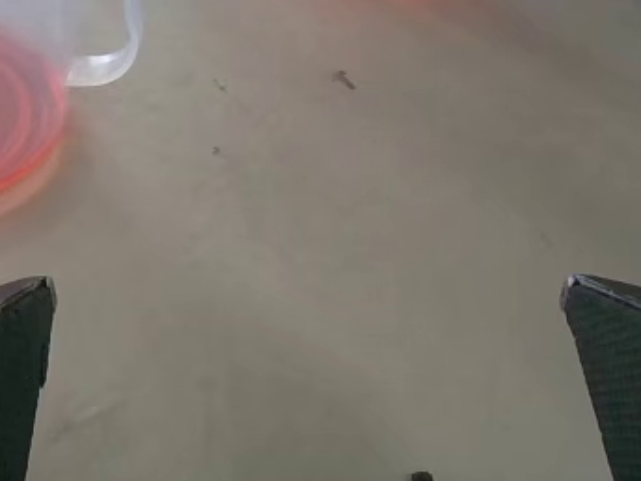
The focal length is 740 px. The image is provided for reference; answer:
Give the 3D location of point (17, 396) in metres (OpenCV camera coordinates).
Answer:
(-0.035, 0.018, 0.081)

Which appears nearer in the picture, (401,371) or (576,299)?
(576,299)

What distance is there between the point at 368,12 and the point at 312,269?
10.9 centimetres

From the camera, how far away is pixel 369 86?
21.4 centimetres

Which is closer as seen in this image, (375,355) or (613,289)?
(613,289)

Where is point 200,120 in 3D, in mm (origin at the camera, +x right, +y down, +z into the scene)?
(-30, -30, 185)

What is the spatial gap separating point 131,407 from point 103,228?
4.3cm

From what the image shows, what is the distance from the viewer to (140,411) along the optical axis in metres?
0.131

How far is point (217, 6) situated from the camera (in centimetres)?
21.7

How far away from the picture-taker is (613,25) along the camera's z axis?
0.916 feet

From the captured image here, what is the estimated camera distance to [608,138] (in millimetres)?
232

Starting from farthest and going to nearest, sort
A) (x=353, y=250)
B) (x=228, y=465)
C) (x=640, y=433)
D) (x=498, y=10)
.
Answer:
(x=498, y=10), (x=353, y=250), (x=228, y=465), (x=640, y=433)

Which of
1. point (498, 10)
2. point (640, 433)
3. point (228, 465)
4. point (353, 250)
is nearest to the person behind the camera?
point (640, 433)

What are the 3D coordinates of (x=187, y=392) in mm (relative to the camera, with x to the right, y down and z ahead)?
(-25, 29, 137)

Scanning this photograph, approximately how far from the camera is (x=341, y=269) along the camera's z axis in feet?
0.549

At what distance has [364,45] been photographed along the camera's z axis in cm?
22.6

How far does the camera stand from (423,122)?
21.1 cm

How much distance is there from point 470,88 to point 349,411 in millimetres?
120

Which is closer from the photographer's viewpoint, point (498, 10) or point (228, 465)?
point (228, 465)

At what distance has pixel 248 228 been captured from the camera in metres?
0.167

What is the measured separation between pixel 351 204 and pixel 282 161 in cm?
2.0

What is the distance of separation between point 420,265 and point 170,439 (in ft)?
0.241

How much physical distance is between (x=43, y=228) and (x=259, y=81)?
7.7cm
